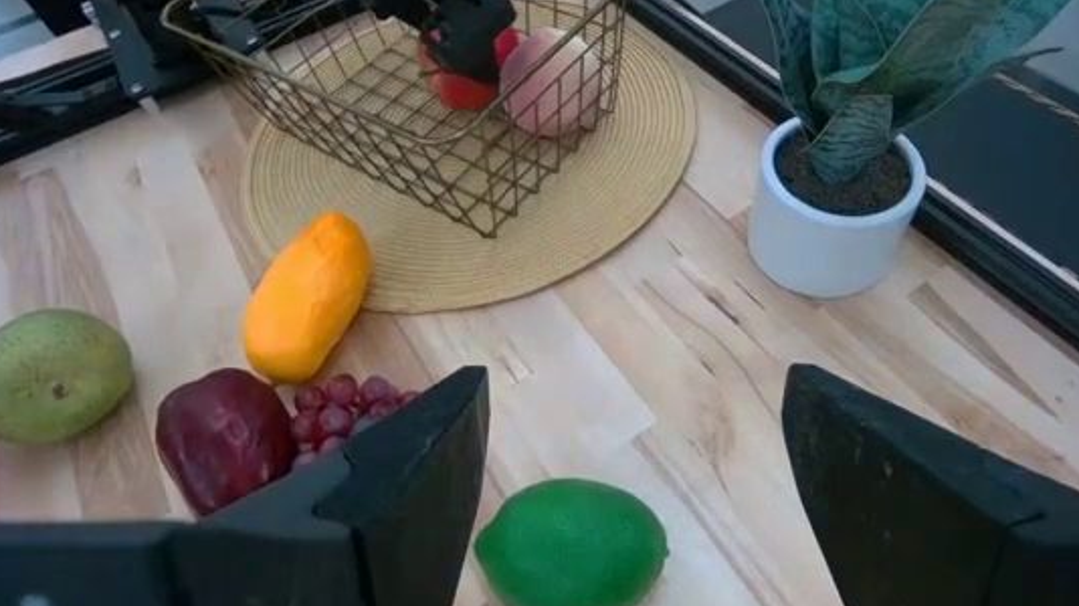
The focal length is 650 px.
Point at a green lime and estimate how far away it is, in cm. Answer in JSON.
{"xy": [570, 548], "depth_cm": 28.9}
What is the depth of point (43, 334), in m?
0.374
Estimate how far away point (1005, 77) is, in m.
1.737
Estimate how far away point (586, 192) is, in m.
0.492
